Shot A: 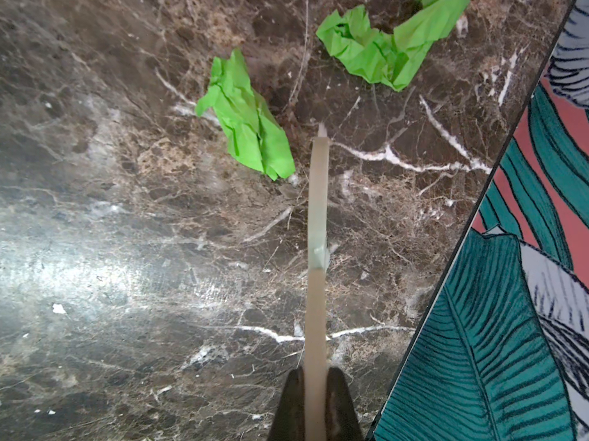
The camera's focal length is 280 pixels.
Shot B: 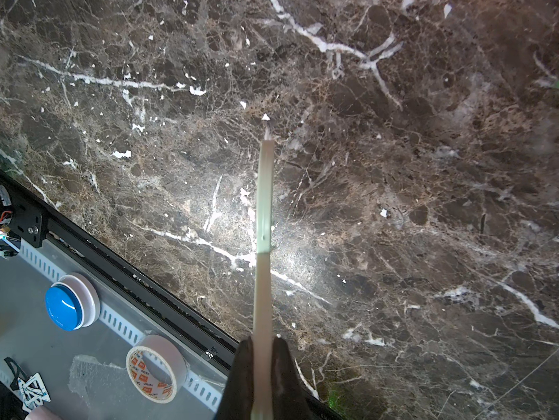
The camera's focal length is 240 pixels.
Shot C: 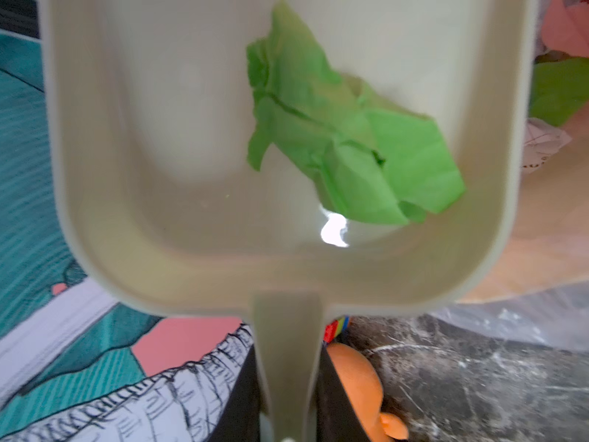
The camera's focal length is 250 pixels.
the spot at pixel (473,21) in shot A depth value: 207 mm
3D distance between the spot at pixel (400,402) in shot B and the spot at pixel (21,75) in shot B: 642 mm
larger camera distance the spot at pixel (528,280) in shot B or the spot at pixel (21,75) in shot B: the spot at pixel (21,75) in shot B
